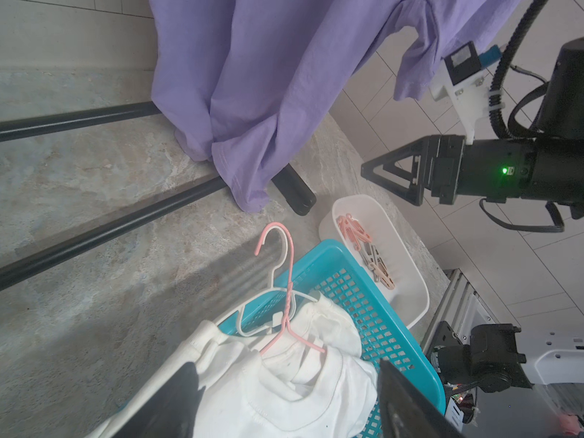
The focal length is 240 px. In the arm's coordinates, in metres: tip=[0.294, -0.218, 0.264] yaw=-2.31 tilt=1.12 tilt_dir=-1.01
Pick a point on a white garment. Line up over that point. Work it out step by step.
White garment: pixel (282, 383)
Spot straight below the gripper: (213, 384)
Offset right in the image ≈ 0.075 m
Offset up in the image ≈ 0.004 m
Image right, in the arm's axes = (cos(yaw), sin(yaw)) = (cos(-2.31), sin(-2.31)) = (-0.674, -0.739)
Image up, in the arm's axes = (-sin(yaw), cos(yaw)) = (0.739, -0.674)
Move = offset right × image right + offset up × image up = 0.075 × (-0.674, -0.739) + 0.004 × (0.739, -0.674) = (-0.048, -0.058) m
Goal = tip + move = (0.294, -0.218) + (-0.048, -0.058) = (0.246, -0.276) m
Length of the move = √((-0.048)² + (-0.058)²) = 0.075 m
Lined up to begin with (within 0.02 m)? 0.075 ≥ 0.02, so no
